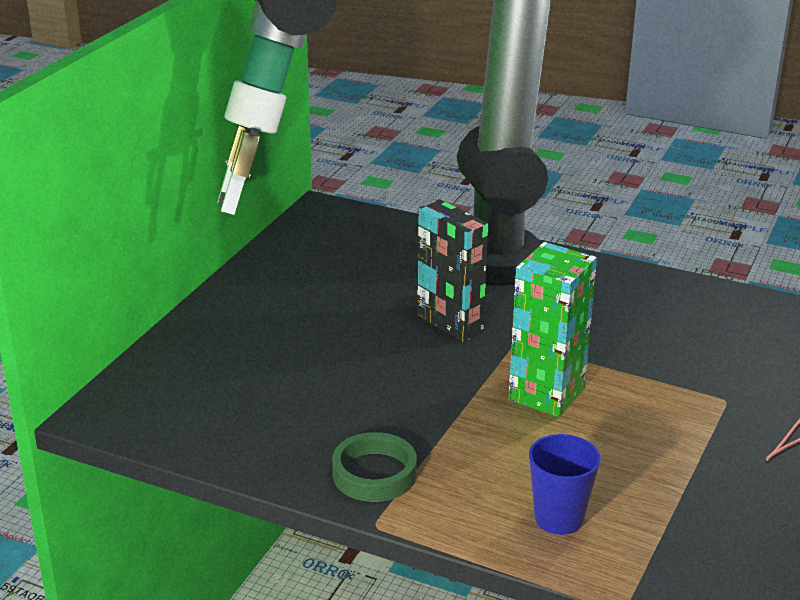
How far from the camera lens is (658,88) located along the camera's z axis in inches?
148.78

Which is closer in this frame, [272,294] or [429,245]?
[429,245]

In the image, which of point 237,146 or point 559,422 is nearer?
point 559,422

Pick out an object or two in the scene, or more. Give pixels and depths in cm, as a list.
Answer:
- box [452, 269]: 167.8 cm

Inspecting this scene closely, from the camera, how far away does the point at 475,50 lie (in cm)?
399.3

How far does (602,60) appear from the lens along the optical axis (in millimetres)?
3903

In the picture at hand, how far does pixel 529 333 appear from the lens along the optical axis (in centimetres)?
154.1

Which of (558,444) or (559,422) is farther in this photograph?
(559,422)

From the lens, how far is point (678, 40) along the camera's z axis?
3687 millimetres

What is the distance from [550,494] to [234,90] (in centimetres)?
66.4

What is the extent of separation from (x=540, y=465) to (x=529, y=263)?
0.243 m

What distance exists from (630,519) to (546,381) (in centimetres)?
21.3

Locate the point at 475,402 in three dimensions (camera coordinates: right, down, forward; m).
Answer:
(0.092, 0.125, 1.600)

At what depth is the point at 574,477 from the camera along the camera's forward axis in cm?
134.4

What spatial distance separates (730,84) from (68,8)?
2096 mm

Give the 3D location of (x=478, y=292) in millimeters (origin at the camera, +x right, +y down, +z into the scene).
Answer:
(101, -10, 1693)

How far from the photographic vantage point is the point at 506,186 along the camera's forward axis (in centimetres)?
176.9

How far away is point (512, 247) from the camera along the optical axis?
6.043 ft
